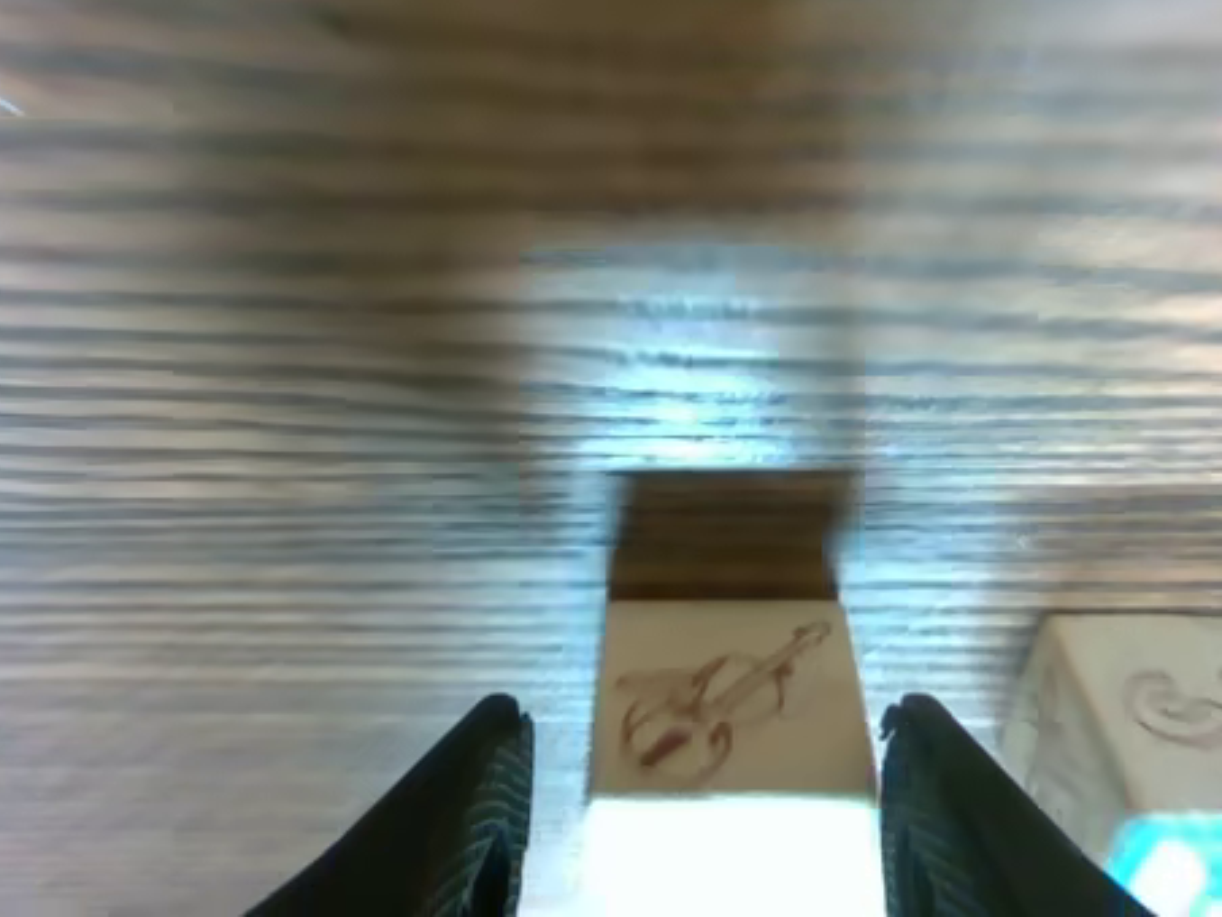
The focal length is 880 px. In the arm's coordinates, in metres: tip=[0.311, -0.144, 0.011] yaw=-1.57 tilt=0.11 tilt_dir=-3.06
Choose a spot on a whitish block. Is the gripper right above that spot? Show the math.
Whitish block: at (728, 701)
Where the gripper would land: (685, 743)
Offset right in the picture ≈ 0.004 m
Offset up in the picture ≈ 0.004 m
Picture right, in the arm's axes = (cos(yaw), sin(yaw)) = (cos(-1.57), sin(-1.57)) = (0.001, -1.000)
Picture up, in the arm's axes = (-sin(yaw), cos(yaw)) = (1.000, 0.001)
Move = offset right × picture right + offset up × picture up = 0.004 × (0.001, -1.000) + 0.004 × (1.000, 0.001) = (0.004, -0.004) m
New position = tip + move = (0.311, -0.144) + (0.004, -0.004) = (0.315, -0.148) m
Length of the move = √(0.004² + (-0.004)²) = 0.006 m
Lined up (within 0.02 m)? 0.006 < 0.02, so yes
